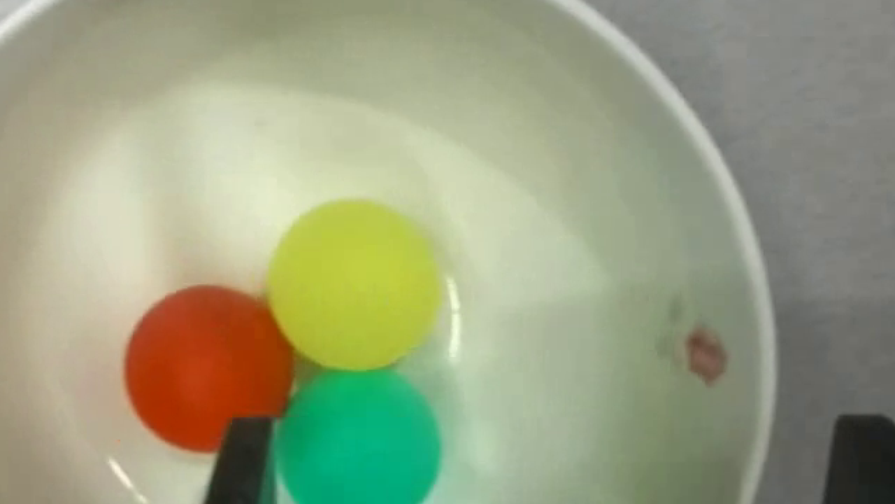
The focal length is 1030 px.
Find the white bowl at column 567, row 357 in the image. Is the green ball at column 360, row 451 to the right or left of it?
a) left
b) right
a
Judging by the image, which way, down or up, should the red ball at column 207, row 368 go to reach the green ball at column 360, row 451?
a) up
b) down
b
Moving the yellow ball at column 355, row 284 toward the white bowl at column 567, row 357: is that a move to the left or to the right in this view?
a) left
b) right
b
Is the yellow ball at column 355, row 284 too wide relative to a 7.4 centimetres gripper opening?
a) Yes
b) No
b
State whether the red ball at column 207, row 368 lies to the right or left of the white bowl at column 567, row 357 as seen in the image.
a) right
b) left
b
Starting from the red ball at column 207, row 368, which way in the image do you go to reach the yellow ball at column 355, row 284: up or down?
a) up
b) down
a
